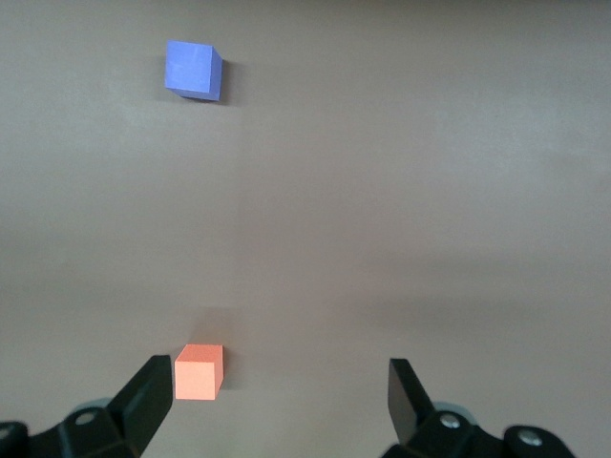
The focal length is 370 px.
If one sentence says the orange block at (198,364) is not left of centre and another says the orange block at (198,364) is not right of centre, which sentence is wrong, the second or the first?

The first.

Is the statement 'the blue block at (194,64) is to the left of the gripper, as the camera sees it' false or true?

True.

Would nudging the blue block at (194,64) a little to the left in the camera's view make the gap between the blue block at (194,64) and the gripper larger or smaller?

Larger.

